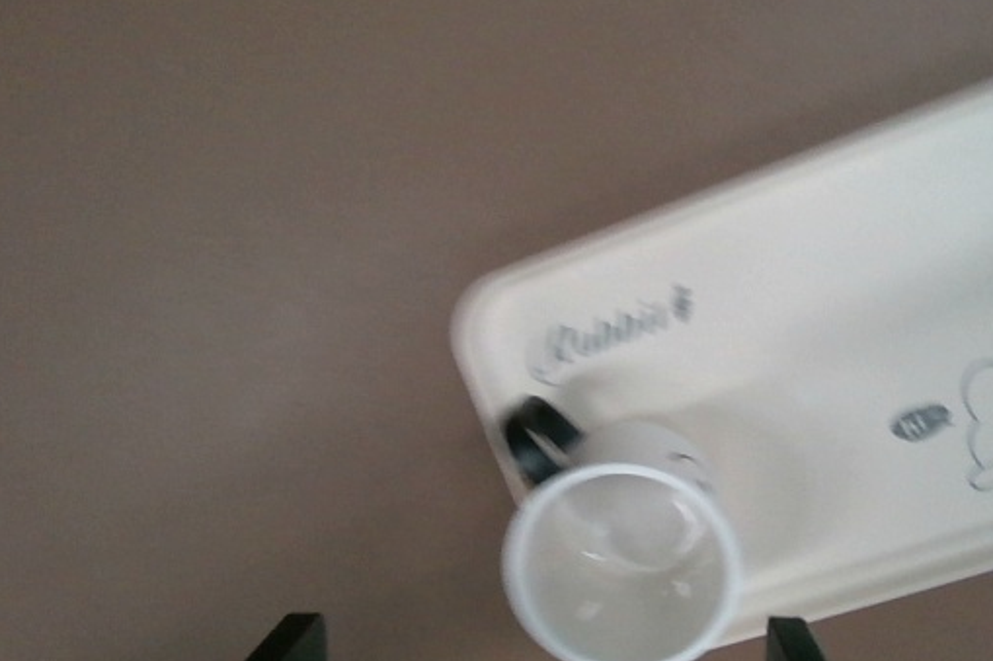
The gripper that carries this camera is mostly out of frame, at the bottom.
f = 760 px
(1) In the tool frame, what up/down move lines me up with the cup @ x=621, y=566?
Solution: down 5.7 centimetres
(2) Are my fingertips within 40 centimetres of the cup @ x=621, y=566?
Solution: yes
